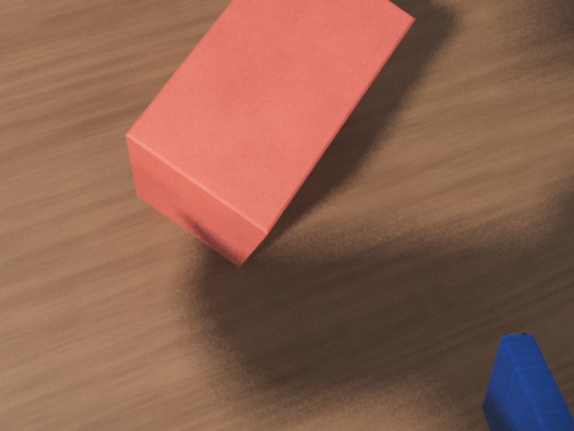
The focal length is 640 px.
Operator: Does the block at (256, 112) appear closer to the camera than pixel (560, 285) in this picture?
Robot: yes
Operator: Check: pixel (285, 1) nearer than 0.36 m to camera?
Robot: yes
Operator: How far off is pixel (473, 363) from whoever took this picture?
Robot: 0.257 m
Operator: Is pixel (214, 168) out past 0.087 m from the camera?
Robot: yes
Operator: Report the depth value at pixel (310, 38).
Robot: 0.191 m
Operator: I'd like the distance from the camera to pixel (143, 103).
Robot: 0.254 m
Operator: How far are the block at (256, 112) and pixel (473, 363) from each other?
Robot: 0.141 m
